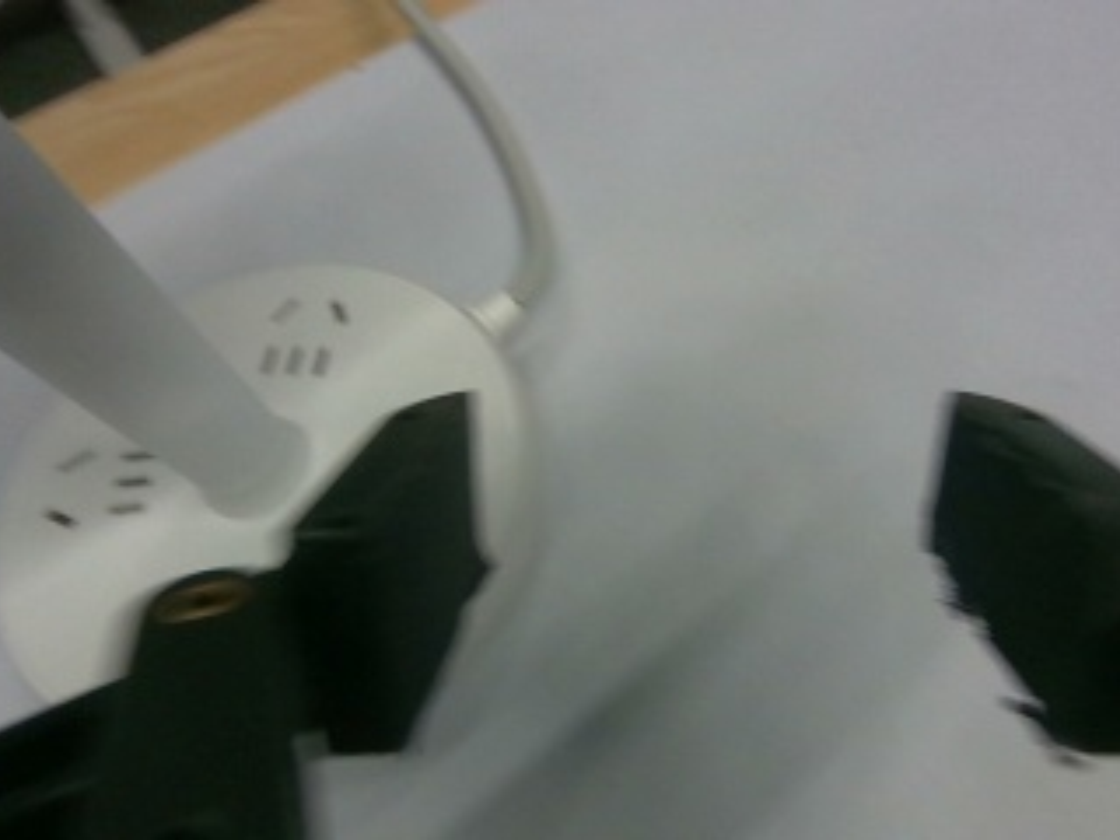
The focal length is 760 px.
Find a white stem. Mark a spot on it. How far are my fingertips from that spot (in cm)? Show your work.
Where the fingertips would meet: pixel (702, 470), depth ≈ 11.4 cm
White stem: pixel (12, 257), depth ≈ 9.8 cm
Ahead = object depth - fingertip depth = 9.8 - 11.4 = -1.6 cm
Right of the fingertips ≈ -9.1 cm
Down from the fingertips ≈ -2.9 cm
Straight-line distance = sqrt(ahead^2 + right^2 + down^2) = sqrt((-1.6)^2 + (-9.1)^2 + (-2.9)^2) = 9.7 cm
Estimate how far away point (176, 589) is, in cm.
6.8
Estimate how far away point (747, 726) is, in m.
0.163
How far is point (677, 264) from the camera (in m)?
0.225
